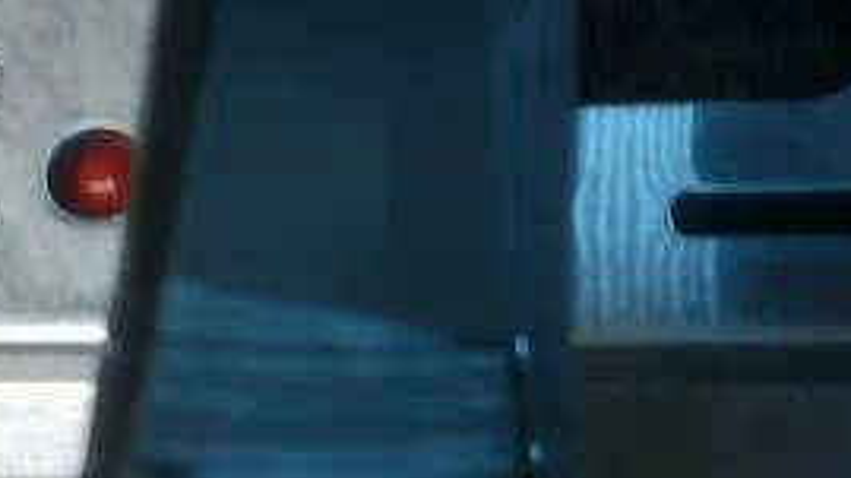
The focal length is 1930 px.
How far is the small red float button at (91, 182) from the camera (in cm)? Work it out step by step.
Physical span: about 1.0 cm
Edges: (91, 128), (91, 220)
Span in the image = 220 - 128 = 92 px
Distance = focal length * physical span / span in the image = 1930 * 1.0 / 92 = 21.0 cm
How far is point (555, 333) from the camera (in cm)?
9.0
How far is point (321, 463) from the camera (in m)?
0.086
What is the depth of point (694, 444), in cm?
19.6
